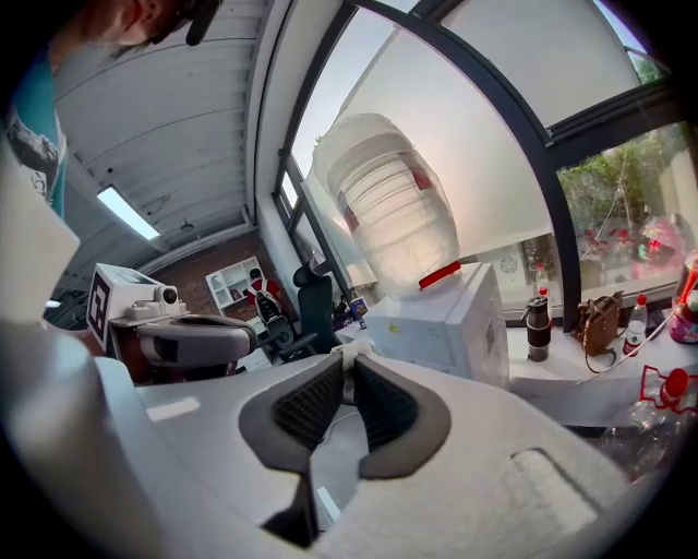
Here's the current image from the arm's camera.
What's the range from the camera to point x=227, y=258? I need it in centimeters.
Maybe 256.9 centimeters.
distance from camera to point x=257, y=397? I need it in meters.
0.046 meters, roughly.
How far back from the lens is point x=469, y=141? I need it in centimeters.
Depth: 47.5 centimeters.
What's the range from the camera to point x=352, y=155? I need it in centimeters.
31.5 centimeters.
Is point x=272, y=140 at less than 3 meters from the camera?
Yes
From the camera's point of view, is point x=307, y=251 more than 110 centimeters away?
Yes
